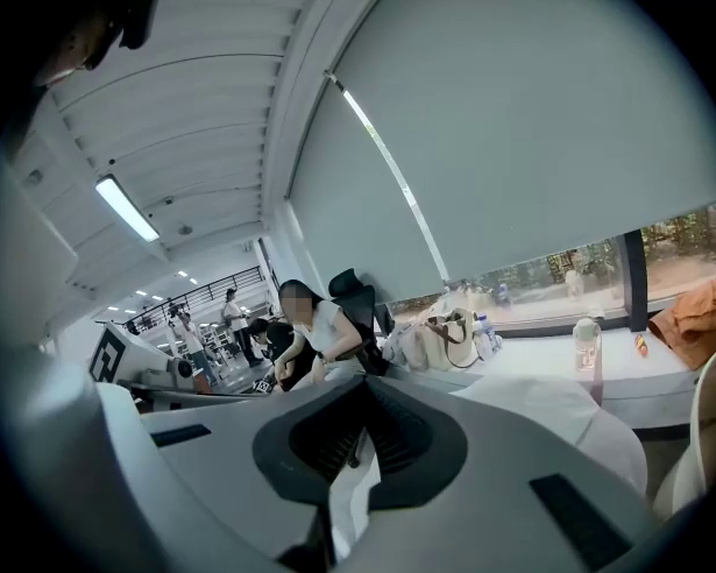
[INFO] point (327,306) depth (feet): 3.2
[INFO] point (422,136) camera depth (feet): 2.2
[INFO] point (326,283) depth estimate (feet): 7.3
